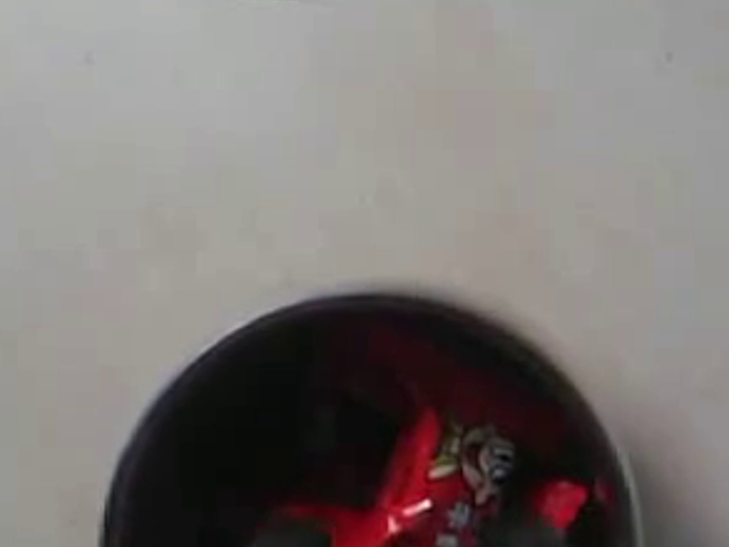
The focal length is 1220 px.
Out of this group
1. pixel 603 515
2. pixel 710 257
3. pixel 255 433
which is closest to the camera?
pixel 603 515

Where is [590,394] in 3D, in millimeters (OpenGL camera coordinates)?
(42, -23, -227)

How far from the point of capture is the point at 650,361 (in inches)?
8.90

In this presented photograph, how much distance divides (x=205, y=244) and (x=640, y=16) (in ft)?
0.308

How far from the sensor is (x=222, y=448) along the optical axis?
0.580ft

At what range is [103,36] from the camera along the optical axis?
24.4cm

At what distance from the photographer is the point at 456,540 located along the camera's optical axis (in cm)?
16.8

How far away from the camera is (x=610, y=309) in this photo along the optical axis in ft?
0.747

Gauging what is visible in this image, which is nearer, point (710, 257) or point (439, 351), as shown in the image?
point (439, 351)

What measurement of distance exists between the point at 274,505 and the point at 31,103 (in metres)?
0.104

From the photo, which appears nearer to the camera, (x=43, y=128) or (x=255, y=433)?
(x=255, y=433)

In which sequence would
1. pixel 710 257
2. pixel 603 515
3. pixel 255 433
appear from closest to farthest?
pixel 603 515, pixel 255 433, pixel 710 257

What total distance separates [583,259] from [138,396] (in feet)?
0.291

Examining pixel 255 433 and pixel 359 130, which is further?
pixel 359 130

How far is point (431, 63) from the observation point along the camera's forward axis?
236 mm

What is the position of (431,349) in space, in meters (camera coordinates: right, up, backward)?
(0.010, -0.011, -0.174)

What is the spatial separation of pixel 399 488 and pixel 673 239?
85 mm

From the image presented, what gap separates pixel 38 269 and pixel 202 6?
0.061m

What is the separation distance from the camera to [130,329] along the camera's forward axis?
23.8cm

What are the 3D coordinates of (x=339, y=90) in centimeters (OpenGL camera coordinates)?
(-0.5, 3.5, -23.7)

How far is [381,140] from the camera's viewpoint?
0.235 meters

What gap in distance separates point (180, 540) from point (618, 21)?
129 millimetres

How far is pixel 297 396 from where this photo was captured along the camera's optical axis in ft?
0.612
